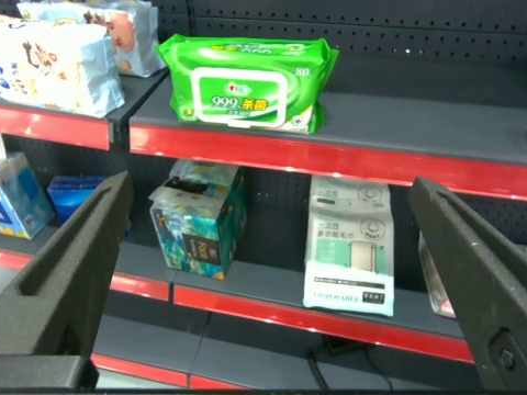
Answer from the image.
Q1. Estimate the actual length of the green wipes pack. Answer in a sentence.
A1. The actual length of the green wipes pack is close to 18.1 cm.

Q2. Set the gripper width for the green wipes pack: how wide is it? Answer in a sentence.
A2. Side to side, the width of the green wipes pack is about 10.5 cm.

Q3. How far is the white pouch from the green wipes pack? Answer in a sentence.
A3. Measured in 3D, the distance from the white pouch to the green wipes pack is 41.6 cm.

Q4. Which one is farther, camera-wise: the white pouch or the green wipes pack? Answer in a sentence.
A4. Between the white pouch and the green wipes pack, the one lying at greater depth is the white pouch.

